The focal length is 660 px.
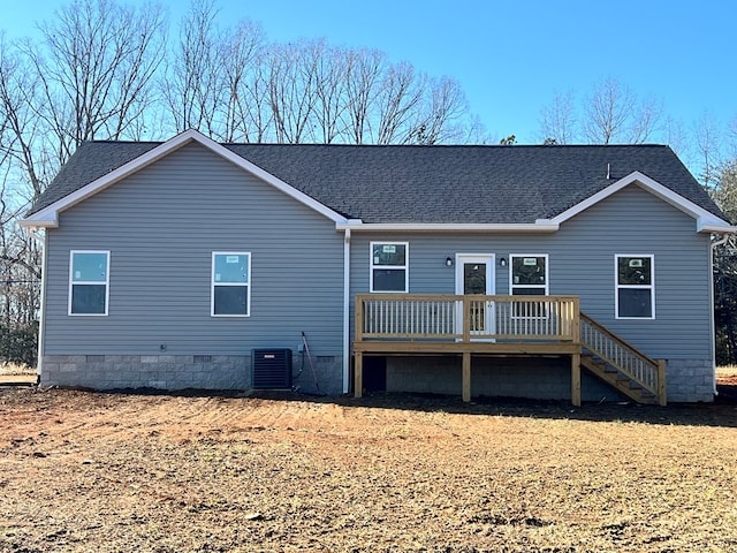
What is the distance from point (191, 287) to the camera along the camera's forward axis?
518 inches

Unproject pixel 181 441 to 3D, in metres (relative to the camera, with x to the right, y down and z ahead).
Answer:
(-2.21, 1.95, 7.78)

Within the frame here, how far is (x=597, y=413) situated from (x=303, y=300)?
19.2 ft

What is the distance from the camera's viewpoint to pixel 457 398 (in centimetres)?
1266

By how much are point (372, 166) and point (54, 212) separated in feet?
22.5

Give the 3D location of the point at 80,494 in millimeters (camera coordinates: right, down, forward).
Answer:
(-2370, 1793, 5422)

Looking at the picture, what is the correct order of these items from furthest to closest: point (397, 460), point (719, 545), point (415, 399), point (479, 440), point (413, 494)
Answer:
1. point (415, 399)
2. point (479, 440)
3. point (397, 460)
4. point (413, 494)
5. point (719, 545)

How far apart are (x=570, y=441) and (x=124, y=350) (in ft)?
28.7

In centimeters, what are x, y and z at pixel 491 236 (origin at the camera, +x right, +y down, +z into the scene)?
(249, -81, 1339)

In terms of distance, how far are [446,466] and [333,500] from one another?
1.72 metres

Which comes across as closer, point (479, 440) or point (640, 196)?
point (479, 440)

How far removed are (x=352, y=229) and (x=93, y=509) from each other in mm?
8807

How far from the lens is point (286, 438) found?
8172mm

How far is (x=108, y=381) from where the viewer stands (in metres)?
13.0

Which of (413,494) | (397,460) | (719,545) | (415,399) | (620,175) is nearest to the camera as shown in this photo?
(719,545)

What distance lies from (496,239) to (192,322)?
20.8ft

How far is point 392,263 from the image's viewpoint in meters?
13.4

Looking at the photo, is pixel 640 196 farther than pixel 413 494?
Yes

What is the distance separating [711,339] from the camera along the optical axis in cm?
1322

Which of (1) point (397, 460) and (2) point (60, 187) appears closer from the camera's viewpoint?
(1) point (397, 460)

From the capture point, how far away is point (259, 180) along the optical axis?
13.4 meters

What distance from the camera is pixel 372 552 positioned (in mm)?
4234

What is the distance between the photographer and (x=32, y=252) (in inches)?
1029
